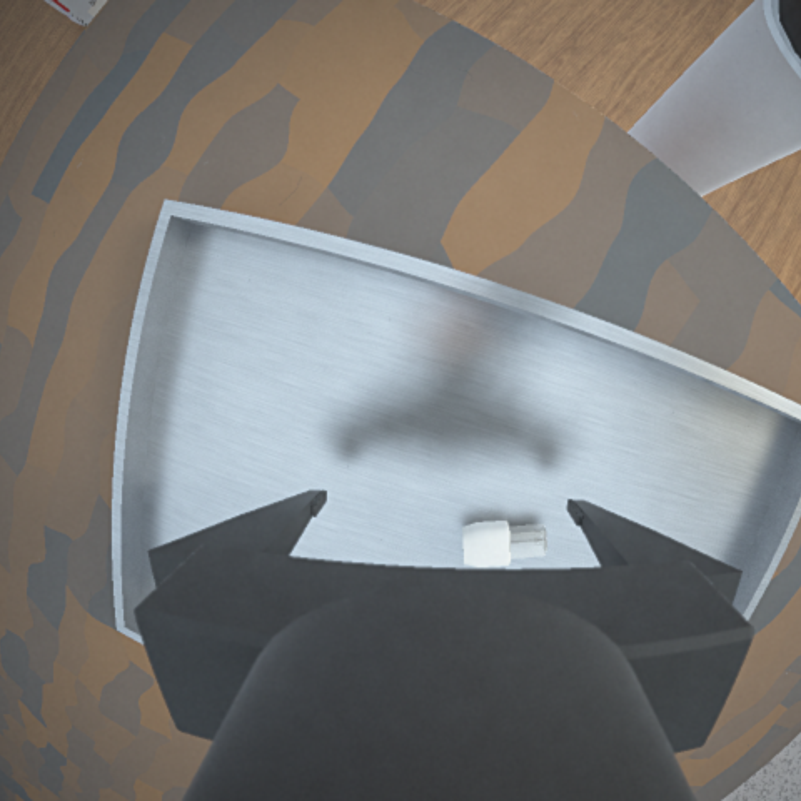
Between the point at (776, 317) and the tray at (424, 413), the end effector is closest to the tray.
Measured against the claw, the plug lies right.
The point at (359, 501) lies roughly 4cm from the fingertips.
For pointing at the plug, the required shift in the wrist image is down.
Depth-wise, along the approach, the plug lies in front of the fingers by 1cm.
